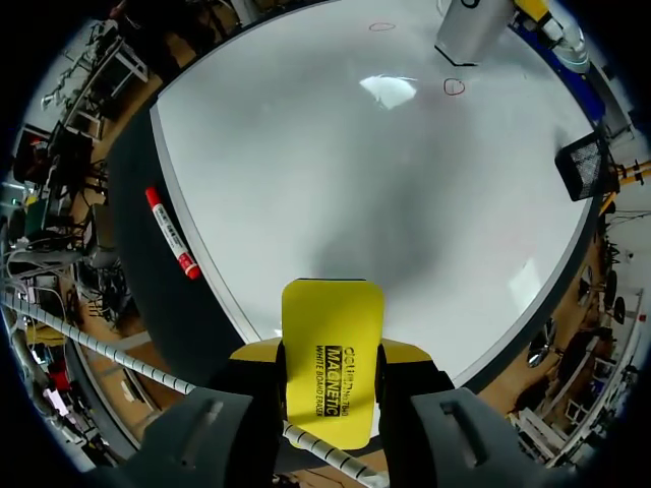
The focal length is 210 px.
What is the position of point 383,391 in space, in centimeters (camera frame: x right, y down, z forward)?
(2.0, 5.5, 6.7)

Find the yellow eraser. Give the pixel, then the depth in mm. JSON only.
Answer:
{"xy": [333, 360], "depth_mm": 88}

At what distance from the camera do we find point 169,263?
0.191m

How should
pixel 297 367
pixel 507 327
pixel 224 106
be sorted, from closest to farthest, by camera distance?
pixel 297 367 < pixel 507 327 < pixel 224 106

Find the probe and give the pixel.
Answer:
[470,31]

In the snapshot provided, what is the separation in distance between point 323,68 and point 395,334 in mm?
292

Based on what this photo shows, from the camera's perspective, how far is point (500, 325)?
0.162 m

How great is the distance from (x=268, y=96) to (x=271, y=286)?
0.669 ft

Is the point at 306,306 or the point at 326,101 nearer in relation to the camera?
the point at 306,306

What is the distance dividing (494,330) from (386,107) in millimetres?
256

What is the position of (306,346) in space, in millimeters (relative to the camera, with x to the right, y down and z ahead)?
(-11, 44, 90)

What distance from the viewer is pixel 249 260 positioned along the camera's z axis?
0.594 ft

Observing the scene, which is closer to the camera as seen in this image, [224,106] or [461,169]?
[461,169]

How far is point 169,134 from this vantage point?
0.198m

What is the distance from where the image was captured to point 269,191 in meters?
0.182

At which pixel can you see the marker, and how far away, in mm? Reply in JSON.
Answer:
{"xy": [171, 234], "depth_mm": 185}

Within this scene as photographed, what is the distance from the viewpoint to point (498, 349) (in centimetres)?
16.2

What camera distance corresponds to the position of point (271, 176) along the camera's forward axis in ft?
0.599

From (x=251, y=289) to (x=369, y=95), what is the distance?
0.225 m

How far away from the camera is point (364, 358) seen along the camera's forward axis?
3.46 inches
